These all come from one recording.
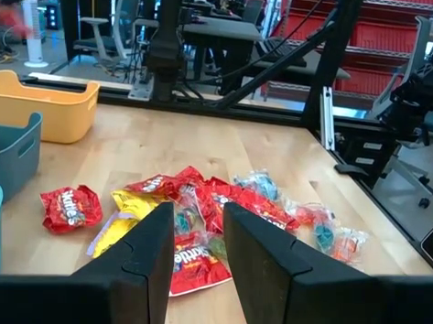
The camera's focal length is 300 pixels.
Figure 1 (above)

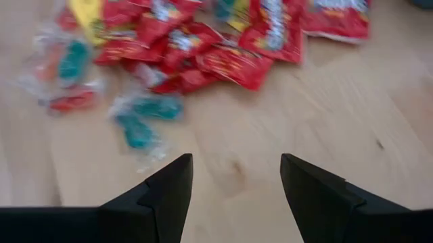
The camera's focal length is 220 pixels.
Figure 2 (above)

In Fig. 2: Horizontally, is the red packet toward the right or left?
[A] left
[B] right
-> B
